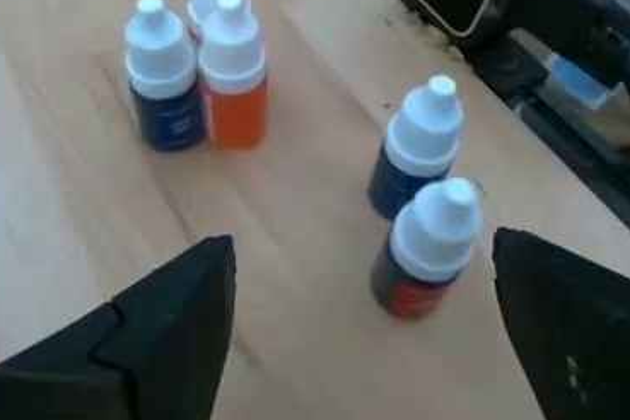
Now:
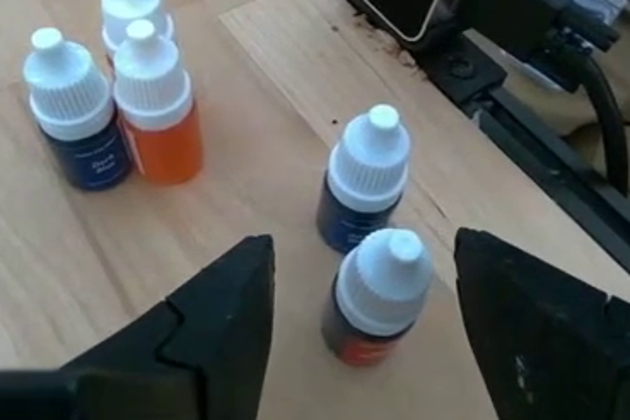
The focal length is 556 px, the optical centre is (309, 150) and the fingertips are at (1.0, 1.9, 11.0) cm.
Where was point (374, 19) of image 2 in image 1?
[426, 15]
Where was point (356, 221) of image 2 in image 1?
[409, 185]
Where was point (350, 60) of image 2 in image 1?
[402, 53]
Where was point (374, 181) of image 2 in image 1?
[430, 146]
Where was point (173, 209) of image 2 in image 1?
[239, 171]
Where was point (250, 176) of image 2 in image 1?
[307, 148]
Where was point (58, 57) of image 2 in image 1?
[159, 19]
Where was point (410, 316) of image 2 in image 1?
[461, 260]
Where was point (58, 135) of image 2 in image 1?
[148, 93]
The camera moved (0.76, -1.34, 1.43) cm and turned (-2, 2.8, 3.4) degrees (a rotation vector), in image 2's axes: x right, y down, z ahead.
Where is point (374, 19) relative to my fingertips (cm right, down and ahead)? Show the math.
Same point in image 1: (426, 15)
Lens distortion: small
Corrected for the turn = (426, 15) rotated by (2, -2.8, -3.4) degrees = (390, -10)
Shift in y = -10 - 19 = -29 px
Pixels from centre = -10 - 150 = -160 px
Depth = (focal length × move down - pixels from centre × move ahead) / shift = (556 × (-1.34) - (-160) × 1.43) / (-29) = (-745.04 - (-228.8)) / (-29) = -516.24 / (-29) = 17.8 cm
Right of the camera = (x - centre x) × depth / focal length = (374 - 309) × 17.8 / 556 = 2.1 cm
Down from the camera = (y - centre y) × depth / focal length = (19 - 150) × 17.8 / 556 = -4.2 cm
Offset = (right, down, depth) - fingertips = (2.1, -4.2, 17.8) - (1.0, 1.9, 11.0) = (1.1, -6.1, 6.8) cm
If I closed now, would that point be between the fingertips? no
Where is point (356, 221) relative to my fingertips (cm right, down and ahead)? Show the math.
Same point in image 1: (409, 185)
Lens distortion: small
Corrected for the turn = (409, 185) rotated by (2, -2.8, -3.4) degrees = (382, 160)
Shift in y = 160 - 221 = -61 px
Pixels from centre = 160 - 150 = 10 px
Depth = (focal length × move down - pixels from centre × move ahead) / shift = (556 × (-1.34) - 10 × 1.43) / (-61) = (-745.04 - 14.3) / (-61) = -759.34 / (-61) = 12.4 cm
Right of the camera = (x - centre x) × depth / focal length = (356 - 309) × 12.4 / 556 = 1.0 cm
Down from the camera = (y - centre y) × depth / focal length = (221 - 150) × 12.4 / 556 = 1.6 cm
Offset = (right, down, depth) - fingertips = (1.0, 1.6, 12.4) - (1.0, 1.9, 11.0) = (0.0, -0.3, 1.4) cm
If I closed now, would that point be between the fingertips? maybe
